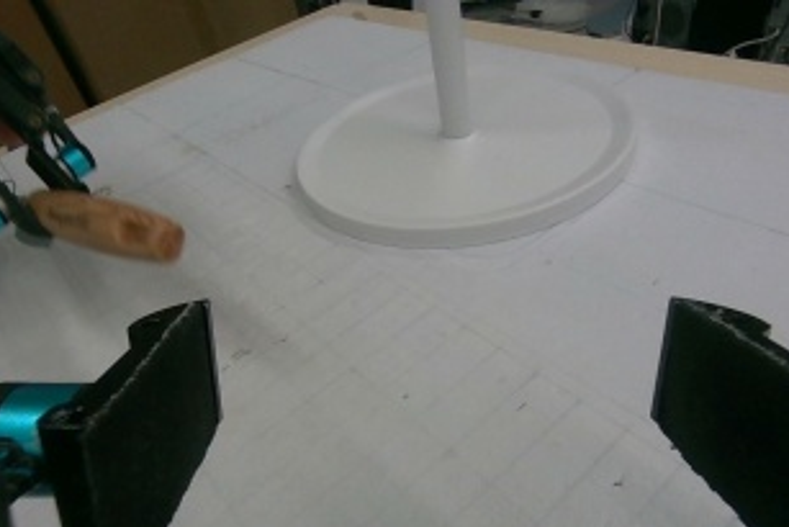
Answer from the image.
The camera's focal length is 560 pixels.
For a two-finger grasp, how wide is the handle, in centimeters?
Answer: 2.1 cm
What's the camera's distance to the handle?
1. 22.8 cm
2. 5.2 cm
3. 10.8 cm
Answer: 1
